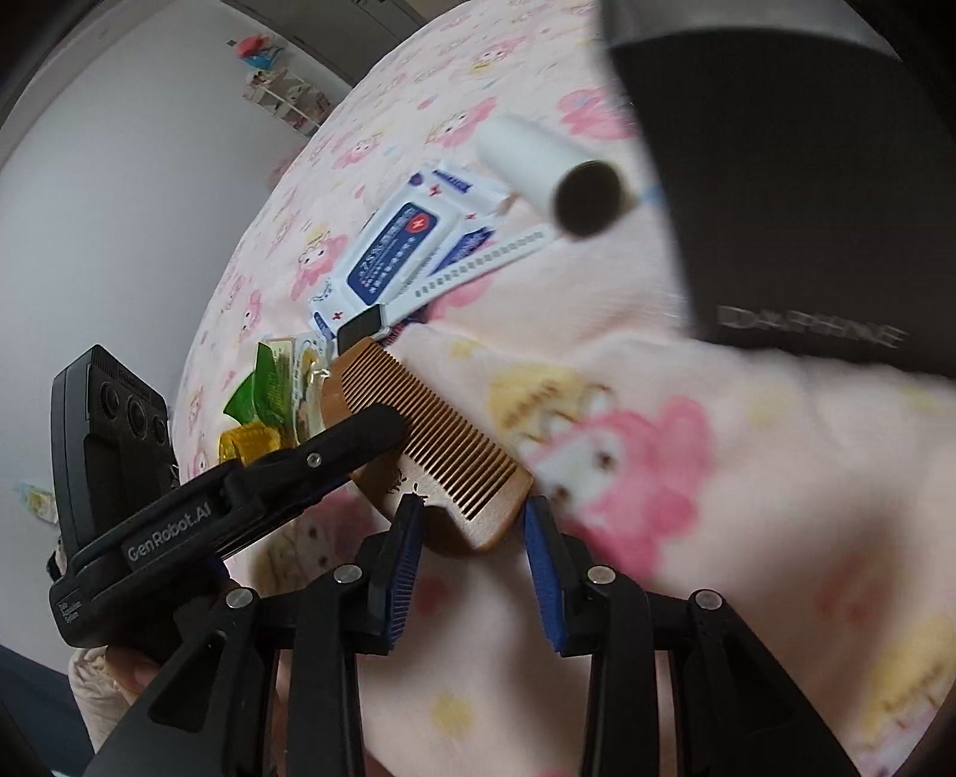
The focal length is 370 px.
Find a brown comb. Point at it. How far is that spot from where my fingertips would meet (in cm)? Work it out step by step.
Where the fingertips would meet: pixel (476, 511), depth ≈ 12.9 cm
Brown comb: pixel (472, 486), depth ≈ 12.3 cm
Ahead = object depth - fingertip depth = 12.3 - 12.9 = -0.6 cm
Right of the fingertips ≈ -0.1 cm
Down from the fingertips ≈ -1.0 cm
Straight-line distance = √(ahead² + right² + down²) = √((-0.6)² + (-0.1)² + (-1.0)²) = 1.2 cm
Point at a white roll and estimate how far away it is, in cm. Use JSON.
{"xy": [572, 187], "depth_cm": 14.2}
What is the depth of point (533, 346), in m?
0.15
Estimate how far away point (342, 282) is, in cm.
25.3
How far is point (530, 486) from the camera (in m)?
0.12
